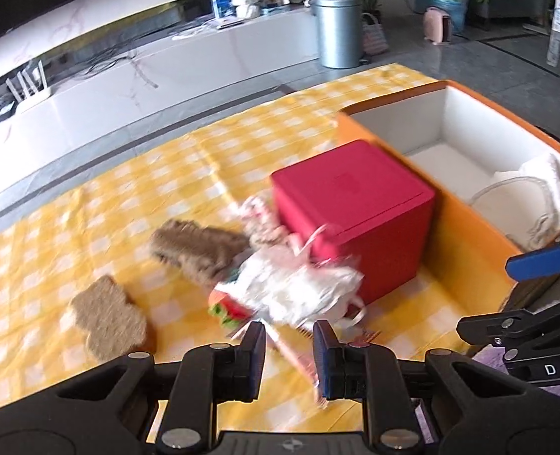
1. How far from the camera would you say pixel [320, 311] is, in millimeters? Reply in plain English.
The z-distance from the camera to pixel [320, 311] is 275 millimeters.
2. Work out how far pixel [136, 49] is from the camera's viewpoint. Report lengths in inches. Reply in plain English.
Pixel [136, 49] has a depth from the camera of 64.7 inches.
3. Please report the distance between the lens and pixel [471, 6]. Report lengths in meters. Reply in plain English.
From where the picture was taken, pixel [471, 6] is about 2.299 meters away.
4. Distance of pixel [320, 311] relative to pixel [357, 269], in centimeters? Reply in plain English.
The segment joining pixel [357, 269] and pixel [320, 311] has a length of 6.8 centimeters.
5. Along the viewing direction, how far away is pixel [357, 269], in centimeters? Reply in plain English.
Seen from the camera, pixel [357, 269] lies at a depth of 32.5 centimeters.
